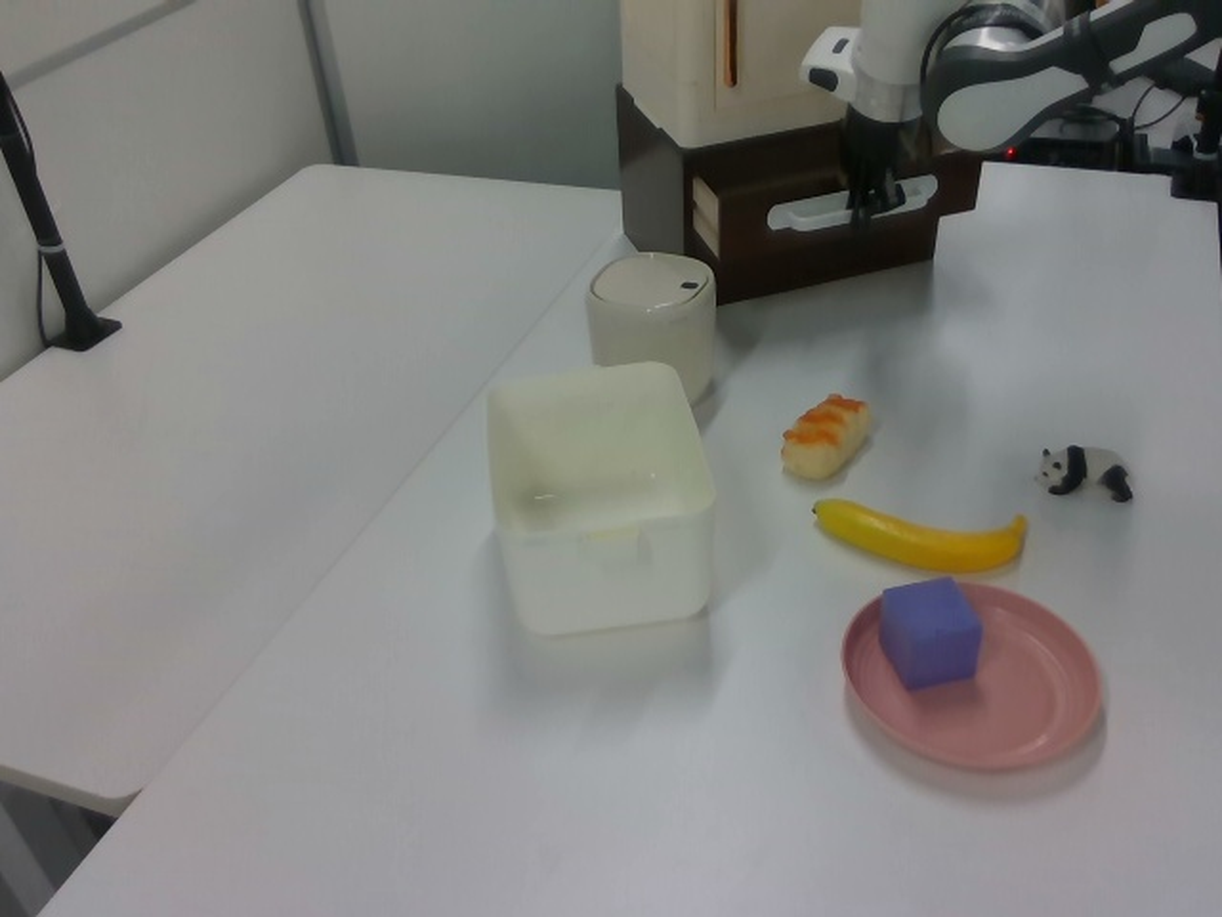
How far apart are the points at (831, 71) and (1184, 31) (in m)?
0.332
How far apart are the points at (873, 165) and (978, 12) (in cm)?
22.0
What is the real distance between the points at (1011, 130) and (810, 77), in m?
0.238
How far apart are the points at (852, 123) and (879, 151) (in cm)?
3.9
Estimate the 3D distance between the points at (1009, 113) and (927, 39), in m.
0.124
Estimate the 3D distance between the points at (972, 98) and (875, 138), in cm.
19.2
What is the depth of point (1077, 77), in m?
0.935
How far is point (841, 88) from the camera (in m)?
1.134
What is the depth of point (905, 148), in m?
1.179
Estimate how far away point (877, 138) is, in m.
1.157
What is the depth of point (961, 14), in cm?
102.4
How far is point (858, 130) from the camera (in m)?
1.164
